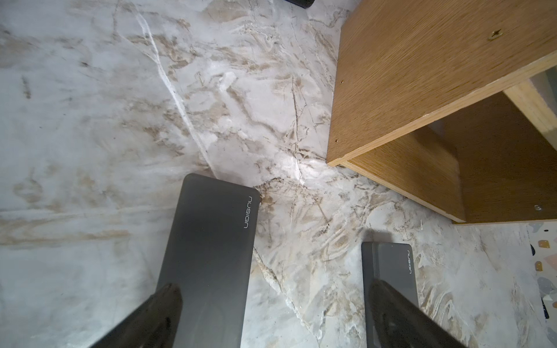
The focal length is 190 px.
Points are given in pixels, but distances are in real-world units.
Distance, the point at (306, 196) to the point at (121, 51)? 23.0 cm
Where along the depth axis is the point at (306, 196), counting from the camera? 23.7 cm
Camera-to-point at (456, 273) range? 34.1 cm
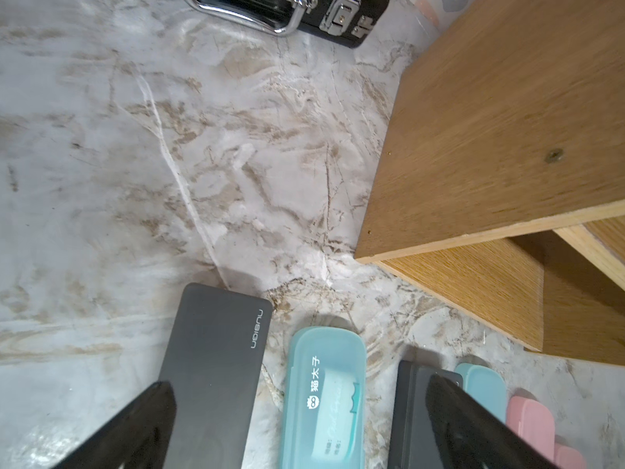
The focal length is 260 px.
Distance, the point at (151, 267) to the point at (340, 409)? 19.0 cm
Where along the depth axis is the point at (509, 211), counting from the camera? 15.5 cm
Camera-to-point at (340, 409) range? 22.2 cm
